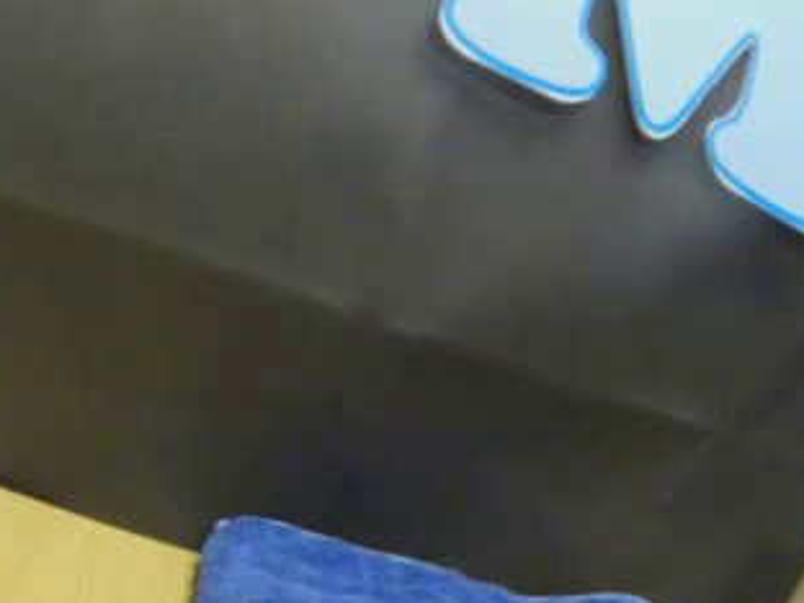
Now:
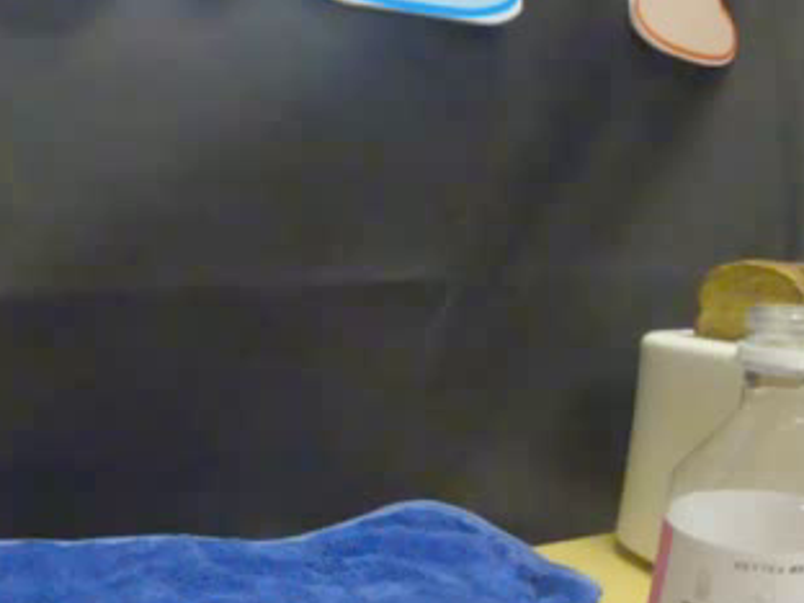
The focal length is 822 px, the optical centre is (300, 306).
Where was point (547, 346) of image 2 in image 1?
[760, 500]
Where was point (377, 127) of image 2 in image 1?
[716, 292]
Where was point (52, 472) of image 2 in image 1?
[375, 489]
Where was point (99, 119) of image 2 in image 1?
[533, 220]
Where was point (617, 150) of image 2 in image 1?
out of view
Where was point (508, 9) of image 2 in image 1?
out of view
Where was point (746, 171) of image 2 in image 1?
out of view
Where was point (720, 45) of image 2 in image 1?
out of view
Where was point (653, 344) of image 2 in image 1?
out of view
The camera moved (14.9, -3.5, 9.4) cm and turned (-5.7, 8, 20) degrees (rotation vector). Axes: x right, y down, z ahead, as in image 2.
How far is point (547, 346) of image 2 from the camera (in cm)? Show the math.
In image 1: (760, 500)
Lens distortion: too large to triangulate
Depth ~ 53.3 cm
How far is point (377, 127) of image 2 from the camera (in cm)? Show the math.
In image 1: (716, 292)
Lens distortion: too large to triangulate
Depth ~ 47.8 cm
